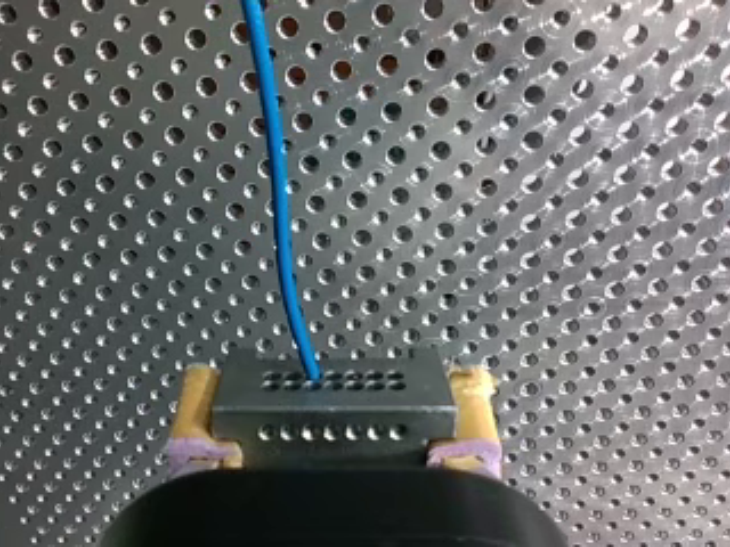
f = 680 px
Between the connector @ (377, 411) and point (144, 83), the one that lies farther from the camera is point (144, 83).
Between point (484, 51) and the connector @ (377, 411), the distance is 22 cm.
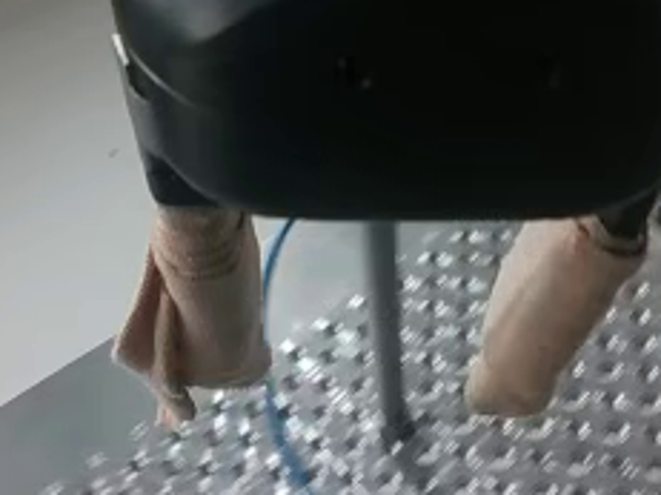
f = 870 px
Between point (173, 433) and the thin metal post @ (382, 333), the one that lies farther from the camera is point (173, 433).
Between point (41, 353) and the thin metal post @ (382, 333), the distance is 56 cm.
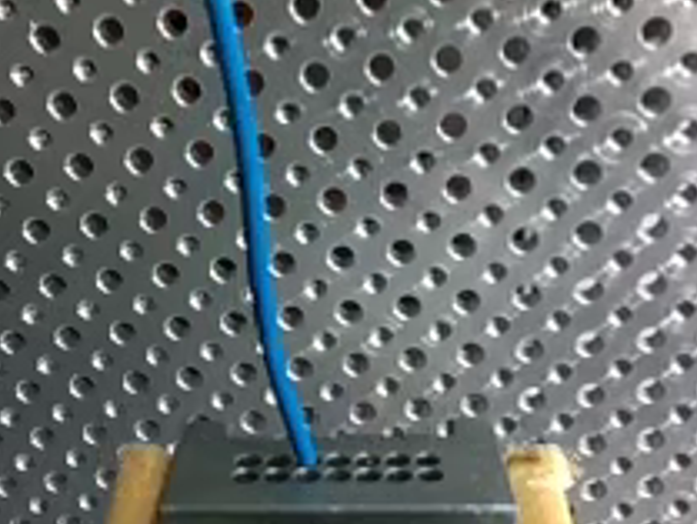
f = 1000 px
Between point (231, 198) and the connector @ (335, 472), the one that lies farther from the camera is point (231, 198).
Between point (231, 198) and the connector @ (335, 472), the distance is 22 cm.
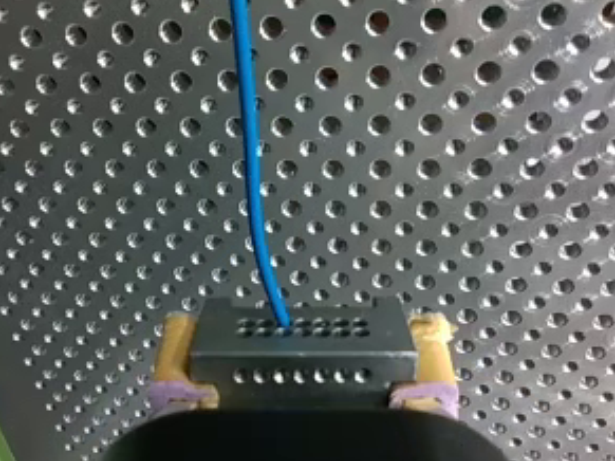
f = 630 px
Between point (370, 79) and the black connector block @ (301, 356), the one that lies farther from the camera is point (370, 79).
Between point (396, 104) and the black connector block @ (301, 356), the distance is 16 cm.
